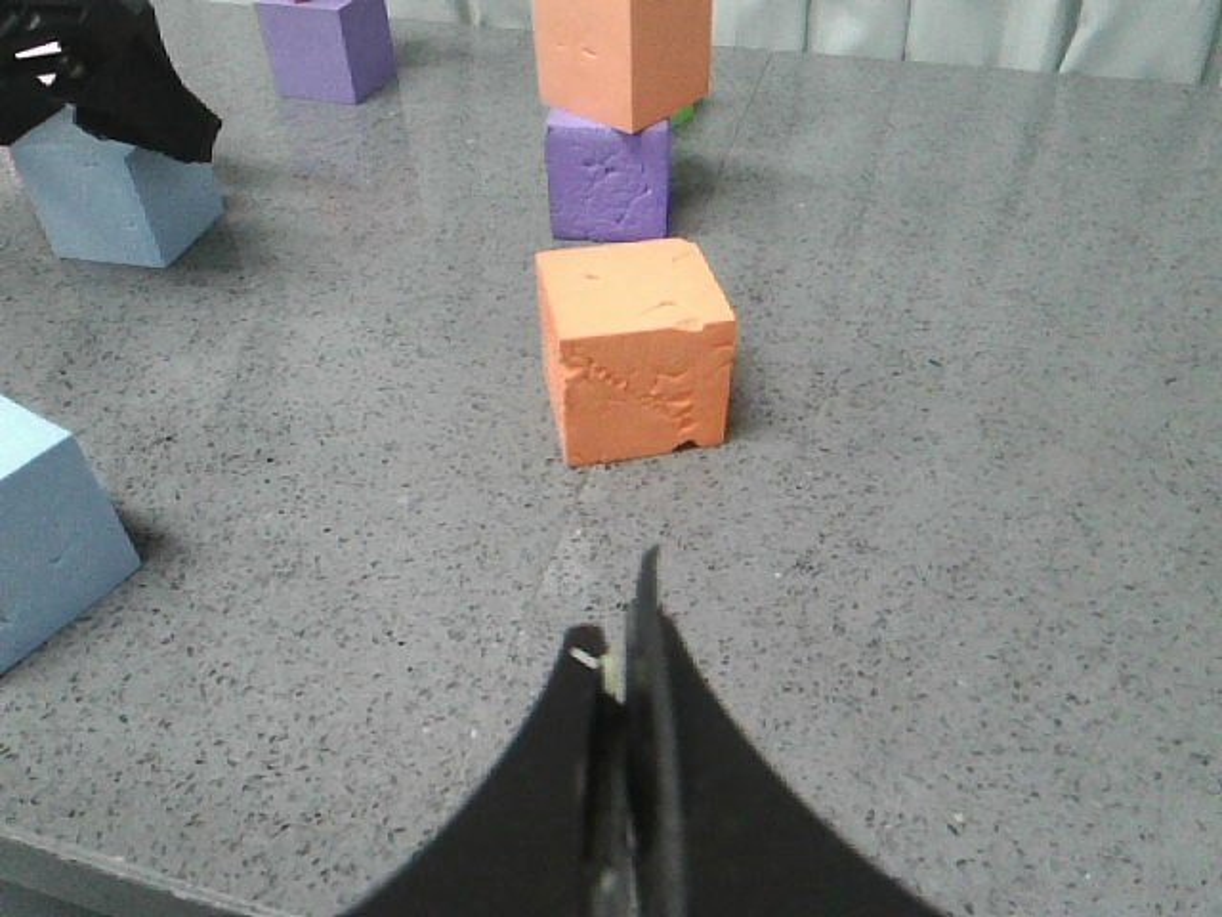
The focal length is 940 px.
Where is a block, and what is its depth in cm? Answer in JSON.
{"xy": [638, 323], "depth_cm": 32.4}
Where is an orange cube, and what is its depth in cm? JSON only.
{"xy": [621, 62], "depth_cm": 41.8}
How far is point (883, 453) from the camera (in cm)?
36.1
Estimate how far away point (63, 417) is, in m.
0.385
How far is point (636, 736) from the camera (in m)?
0.093
